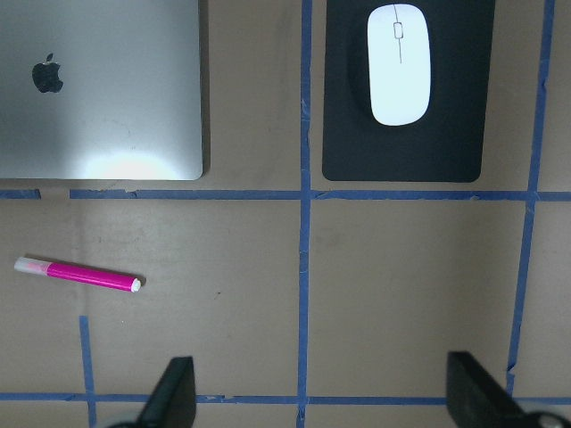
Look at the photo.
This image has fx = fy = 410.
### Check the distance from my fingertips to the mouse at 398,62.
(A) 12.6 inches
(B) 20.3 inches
(A) 12.6 inches

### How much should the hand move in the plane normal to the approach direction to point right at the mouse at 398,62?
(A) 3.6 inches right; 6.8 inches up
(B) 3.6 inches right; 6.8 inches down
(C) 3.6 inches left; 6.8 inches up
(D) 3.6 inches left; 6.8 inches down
(A) 3.6 inches right; 6.8 inches up

